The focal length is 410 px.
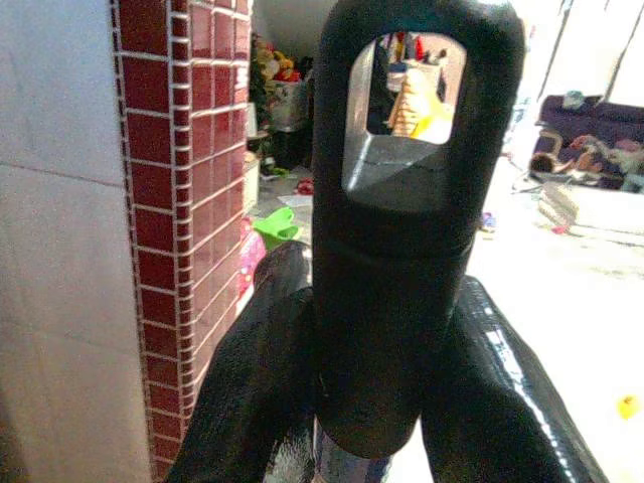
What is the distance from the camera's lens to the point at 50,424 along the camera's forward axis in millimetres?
616

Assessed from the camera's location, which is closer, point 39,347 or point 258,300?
point 258,300

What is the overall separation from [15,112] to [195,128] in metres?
0.181

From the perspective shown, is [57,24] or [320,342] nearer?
[320,342]

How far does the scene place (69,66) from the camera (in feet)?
1.188

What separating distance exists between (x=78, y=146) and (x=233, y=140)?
0.158m

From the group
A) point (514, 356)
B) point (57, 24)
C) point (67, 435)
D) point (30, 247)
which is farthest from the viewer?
point (67, 435)

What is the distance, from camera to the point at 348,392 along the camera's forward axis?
6.8cm

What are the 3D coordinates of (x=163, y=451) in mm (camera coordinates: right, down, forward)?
(-217, 297, 566)

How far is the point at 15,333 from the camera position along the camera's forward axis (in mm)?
545

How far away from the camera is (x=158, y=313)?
1.505 feet

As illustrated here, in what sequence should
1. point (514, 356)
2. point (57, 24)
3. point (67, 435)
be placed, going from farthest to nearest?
1. point (67, 435)
2. point (57, 24)
3. point (514, 356)

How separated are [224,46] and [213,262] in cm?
23.8

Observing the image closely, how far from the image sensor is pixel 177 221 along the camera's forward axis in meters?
0.405

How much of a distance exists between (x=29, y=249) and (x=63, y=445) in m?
0.350

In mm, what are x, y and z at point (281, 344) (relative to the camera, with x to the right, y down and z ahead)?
(-6, 16, 62)

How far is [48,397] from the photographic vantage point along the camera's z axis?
589mm

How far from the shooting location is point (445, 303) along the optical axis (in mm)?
60

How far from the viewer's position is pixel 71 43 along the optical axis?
352 mm

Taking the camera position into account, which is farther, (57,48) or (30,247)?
(30,247)

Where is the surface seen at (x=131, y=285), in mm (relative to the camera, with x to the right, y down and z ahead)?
(-209, 54, 453)

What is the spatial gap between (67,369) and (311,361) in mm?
612
